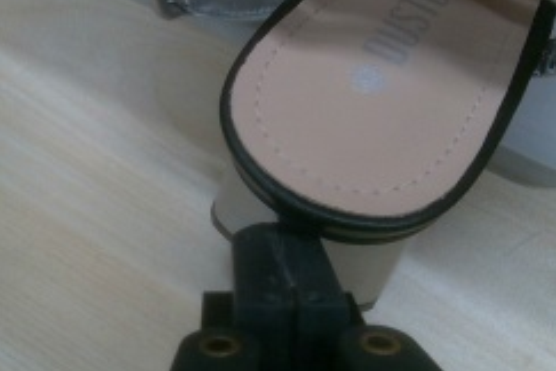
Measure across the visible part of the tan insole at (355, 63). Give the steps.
Physical size ≈ 5.0 cm
Edges: (279, 25), (488, 129)
Size in pixels = √((488 − 279)² + (129 − 25)²) = 233 px
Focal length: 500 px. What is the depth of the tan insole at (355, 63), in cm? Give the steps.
Depth = focal length × physical size / size in pixels = 500 × 5.0 / 233 = 10.7 cm
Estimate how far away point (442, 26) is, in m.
0.113
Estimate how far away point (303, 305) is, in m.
0.078
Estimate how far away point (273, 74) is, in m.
0.104
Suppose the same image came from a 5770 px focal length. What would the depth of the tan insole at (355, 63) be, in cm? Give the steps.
Depth = focal length × physical size / size in pixels = 5770 × 5.0 / 233 = 123.8 cm
